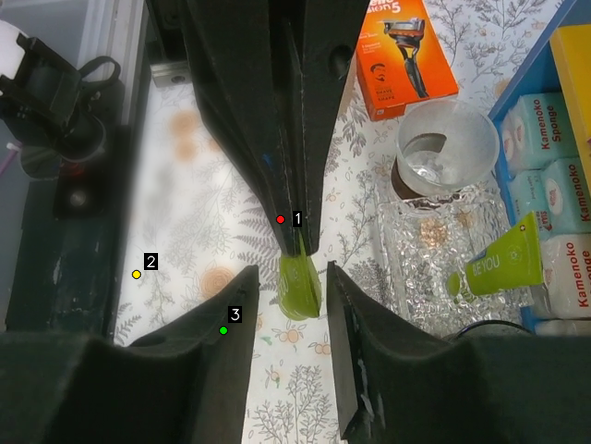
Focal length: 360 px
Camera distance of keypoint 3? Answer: 8.2 centimeters.
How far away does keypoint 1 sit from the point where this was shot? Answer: 14.1 centimeters, roughly.
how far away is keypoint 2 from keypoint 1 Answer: Straight line: 32.7 centimeters.
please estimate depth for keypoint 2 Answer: Close to 41.1 centimeters.
